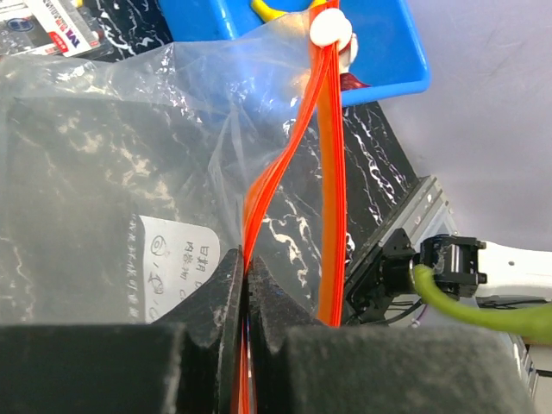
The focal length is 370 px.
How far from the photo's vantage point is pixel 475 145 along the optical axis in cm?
70.6

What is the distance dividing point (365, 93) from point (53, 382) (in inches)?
18.61

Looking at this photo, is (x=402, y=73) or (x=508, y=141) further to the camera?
(x=508, y=141)

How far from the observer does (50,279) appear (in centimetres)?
30.8

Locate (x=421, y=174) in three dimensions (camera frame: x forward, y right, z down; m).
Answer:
(0.797, 0.301, -0.067)

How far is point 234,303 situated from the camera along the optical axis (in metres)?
0.093

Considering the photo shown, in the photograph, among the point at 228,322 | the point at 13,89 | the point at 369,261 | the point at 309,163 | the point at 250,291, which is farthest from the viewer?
the point at 369,261

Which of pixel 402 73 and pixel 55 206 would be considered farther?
pixel 402 73

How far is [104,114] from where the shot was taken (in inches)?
14.35

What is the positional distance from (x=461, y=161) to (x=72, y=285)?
69.7 cm

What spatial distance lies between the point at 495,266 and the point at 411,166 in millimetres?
344

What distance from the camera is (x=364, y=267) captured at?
23.14 inches

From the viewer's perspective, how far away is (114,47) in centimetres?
39.3

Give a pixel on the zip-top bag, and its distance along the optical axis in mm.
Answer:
(89, 164), 353 mm

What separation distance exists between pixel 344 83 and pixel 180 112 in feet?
1.020

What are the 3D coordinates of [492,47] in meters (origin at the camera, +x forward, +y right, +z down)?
(0.612, 0.342, -0.252)

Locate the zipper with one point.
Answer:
[333, 172]

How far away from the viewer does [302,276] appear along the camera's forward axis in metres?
0.501

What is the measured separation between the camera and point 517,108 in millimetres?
635
